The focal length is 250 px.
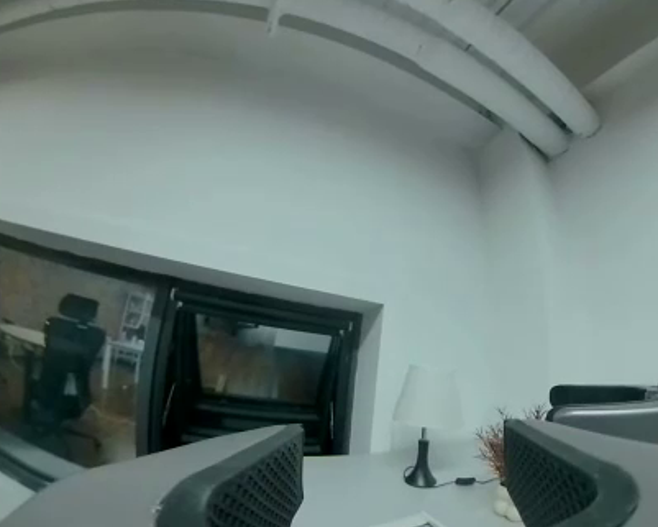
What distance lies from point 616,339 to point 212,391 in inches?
81.47

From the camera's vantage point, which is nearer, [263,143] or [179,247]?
[179,247]

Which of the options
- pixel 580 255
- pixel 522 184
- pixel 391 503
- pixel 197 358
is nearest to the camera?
pixel 391 503

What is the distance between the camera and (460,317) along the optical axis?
1.027 meters

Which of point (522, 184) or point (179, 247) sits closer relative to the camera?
point (179, 247)

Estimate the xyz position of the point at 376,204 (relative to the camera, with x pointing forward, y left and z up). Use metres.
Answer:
(1.126, -0.212, 0.277)

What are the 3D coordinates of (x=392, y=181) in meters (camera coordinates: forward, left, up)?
(1.197, -0.306, 0.420)

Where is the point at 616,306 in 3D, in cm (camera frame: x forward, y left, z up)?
(55.1, -112.3, -13.9)

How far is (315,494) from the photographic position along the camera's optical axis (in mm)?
473

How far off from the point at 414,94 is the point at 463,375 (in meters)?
1.544

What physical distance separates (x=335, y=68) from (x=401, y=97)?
40.3 cm

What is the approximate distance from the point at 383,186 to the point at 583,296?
3.562 feet

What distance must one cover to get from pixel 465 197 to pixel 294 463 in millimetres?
1529

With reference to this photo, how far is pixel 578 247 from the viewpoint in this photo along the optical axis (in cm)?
78.3

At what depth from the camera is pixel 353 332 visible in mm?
1165

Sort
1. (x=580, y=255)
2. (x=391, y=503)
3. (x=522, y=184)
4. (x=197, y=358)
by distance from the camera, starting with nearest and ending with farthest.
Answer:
1. (x=391, y=503)
2. (x=580, y=255)
3. (x=522, y=184)
4. (x=197, y=358)

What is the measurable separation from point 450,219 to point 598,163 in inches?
33.21

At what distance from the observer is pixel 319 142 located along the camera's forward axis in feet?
3.854

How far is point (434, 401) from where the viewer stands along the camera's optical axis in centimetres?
55.7

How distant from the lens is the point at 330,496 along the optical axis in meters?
0.466

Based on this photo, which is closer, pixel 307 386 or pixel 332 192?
pixel 332 192

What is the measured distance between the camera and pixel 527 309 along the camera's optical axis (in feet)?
2.696

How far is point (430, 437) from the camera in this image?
0.821 meters
